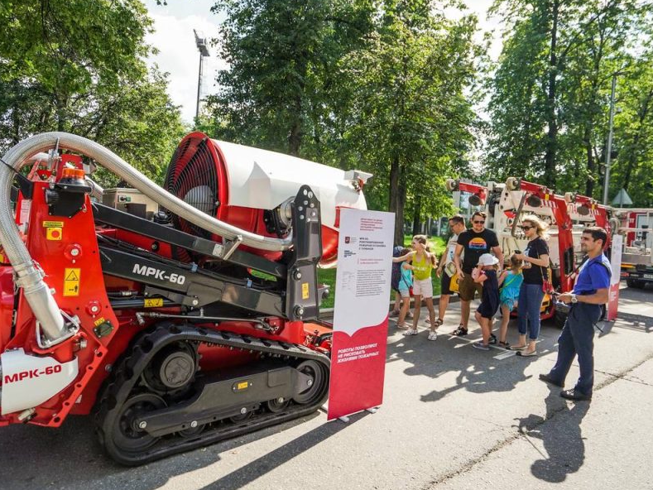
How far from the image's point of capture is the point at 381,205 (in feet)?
68.7

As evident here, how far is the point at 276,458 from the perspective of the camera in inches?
128

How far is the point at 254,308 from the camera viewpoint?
11.8 feet

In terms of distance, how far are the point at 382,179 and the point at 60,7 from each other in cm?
984

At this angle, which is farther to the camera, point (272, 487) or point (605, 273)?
point (605, 273)

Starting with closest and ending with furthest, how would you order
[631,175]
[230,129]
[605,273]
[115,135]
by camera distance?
1. [605,273]
2. [230,129]
3. [115,135]
4. [631,175]

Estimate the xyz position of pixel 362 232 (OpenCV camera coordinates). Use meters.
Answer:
(0.30, -0.11, 3.78)

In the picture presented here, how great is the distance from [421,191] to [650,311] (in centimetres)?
786

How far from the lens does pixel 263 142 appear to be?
40.2 ft

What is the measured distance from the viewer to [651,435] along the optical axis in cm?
404

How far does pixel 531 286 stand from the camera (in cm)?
629

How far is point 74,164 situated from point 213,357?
1766 mm

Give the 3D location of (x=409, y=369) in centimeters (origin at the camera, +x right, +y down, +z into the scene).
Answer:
(96, 146, 542)

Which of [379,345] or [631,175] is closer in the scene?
[379,345]

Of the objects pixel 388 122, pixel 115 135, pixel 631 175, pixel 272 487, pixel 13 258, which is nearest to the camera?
pixel 13 258

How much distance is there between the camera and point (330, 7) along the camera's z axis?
12.3 m

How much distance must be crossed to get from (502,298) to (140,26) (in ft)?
27.2

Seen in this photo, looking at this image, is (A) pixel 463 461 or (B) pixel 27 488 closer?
(B) pixel 27 488

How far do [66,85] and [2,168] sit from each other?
6962 mm

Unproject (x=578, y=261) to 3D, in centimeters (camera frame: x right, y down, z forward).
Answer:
(503, 33, 938)

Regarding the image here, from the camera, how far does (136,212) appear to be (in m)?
3.37

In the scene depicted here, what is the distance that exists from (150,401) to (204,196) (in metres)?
1.63

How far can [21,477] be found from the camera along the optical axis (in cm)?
282
